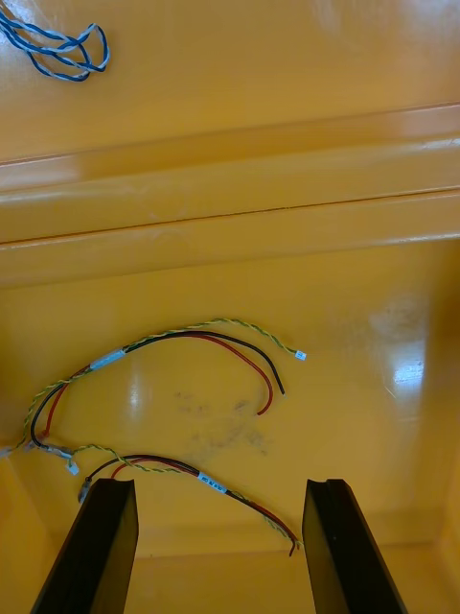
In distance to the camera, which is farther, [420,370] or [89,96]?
[420,370]

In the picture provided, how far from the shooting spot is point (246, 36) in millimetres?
143

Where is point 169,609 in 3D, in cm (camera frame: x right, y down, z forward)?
(-3.9, 22.2, 27.4)

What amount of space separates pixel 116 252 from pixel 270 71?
0.321ft

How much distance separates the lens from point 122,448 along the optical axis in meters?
0.245

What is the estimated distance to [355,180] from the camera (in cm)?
10.7

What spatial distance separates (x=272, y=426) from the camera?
0.235 metres

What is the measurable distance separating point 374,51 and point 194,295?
5.05 inches

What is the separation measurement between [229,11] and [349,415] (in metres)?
0.213

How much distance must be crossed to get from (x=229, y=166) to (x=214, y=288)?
91mm

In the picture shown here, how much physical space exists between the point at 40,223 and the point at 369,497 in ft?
0.892

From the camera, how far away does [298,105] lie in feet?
0.506

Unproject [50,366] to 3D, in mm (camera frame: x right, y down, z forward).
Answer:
(-98, 34, 215)

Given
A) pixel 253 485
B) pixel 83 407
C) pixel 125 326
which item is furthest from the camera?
pixel 253 485

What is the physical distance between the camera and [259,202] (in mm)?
110

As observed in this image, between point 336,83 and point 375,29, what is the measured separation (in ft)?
0.071

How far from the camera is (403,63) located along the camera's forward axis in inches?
5.81

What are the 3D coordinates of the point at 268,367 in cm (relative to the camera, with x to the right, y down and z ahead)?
(2.7, 3.5, 21.4)

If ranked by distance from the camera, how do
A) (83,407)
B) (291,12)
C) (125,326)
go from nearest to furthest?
(291,12) → (125,326) → (83,407)

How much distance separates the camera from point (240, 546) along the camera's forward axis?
0.962 ft

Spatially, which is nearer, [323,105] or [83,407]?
[323,105]

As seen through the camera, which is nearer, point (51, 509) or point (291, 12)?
point (291, 12)

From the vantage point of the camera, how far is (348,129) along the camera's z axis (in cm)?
15.3
